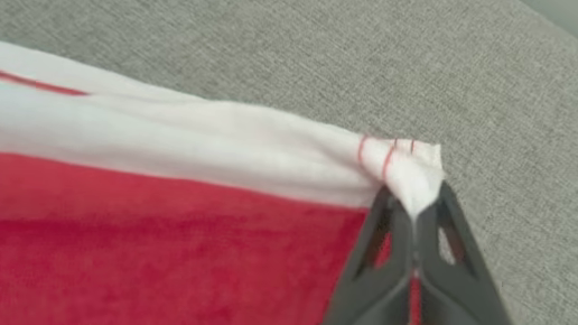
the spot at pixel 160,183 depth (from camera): 0.147 m
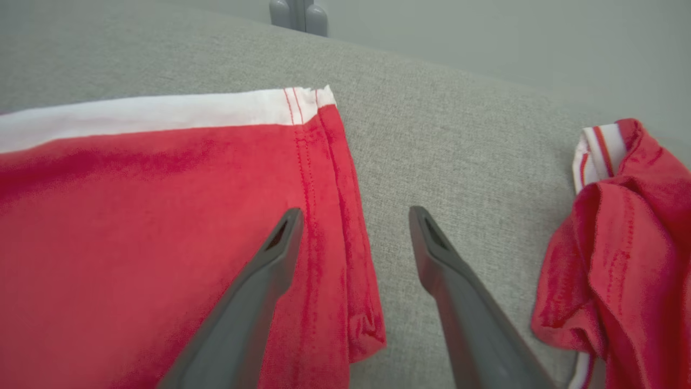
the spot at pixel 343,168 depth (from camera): 0.146 m
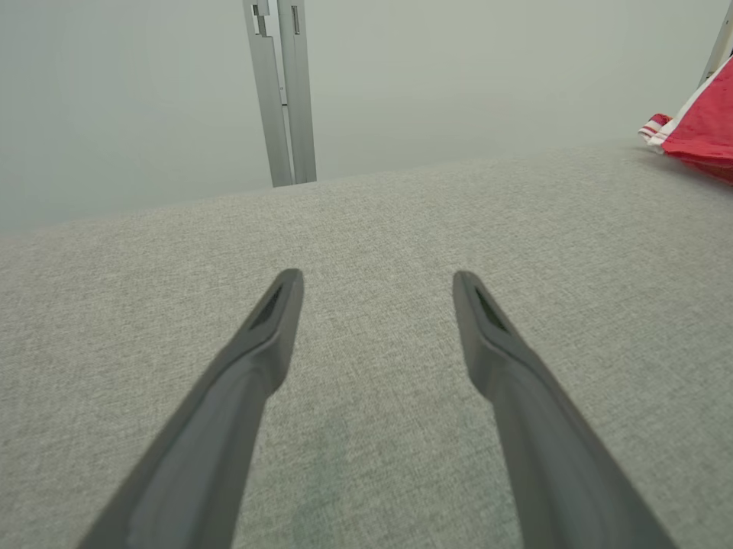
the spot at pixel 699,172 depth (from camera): 0.336 m
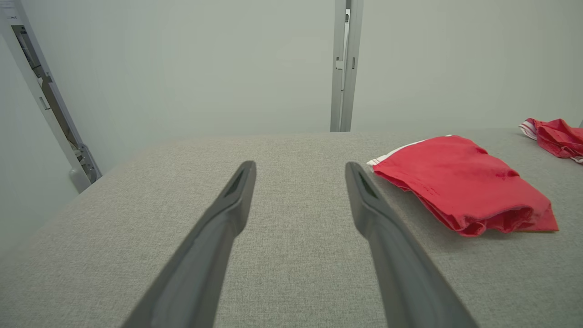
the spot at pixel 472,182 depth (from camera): 0.252 m
